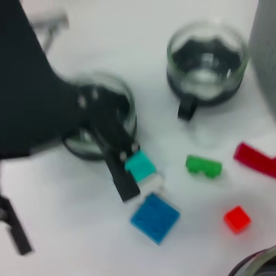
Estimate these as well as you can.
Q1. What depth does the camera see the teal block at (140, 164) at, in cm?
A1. Its depth is about 31.5 centimetres.

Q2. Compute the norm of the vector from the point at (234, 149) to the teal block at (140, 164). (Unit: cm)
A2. About 9.0 centimetres, straight-line.

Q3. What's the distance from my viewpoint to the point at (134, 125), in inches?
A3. Close to 13.0 inches.

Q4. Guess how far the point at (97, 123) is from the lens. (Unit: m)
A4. About 0.205 metres.

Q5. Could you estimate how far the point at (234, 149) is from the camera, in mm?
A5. 328 millimetres.

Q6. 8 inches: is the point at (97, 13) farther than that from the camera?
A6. Yes

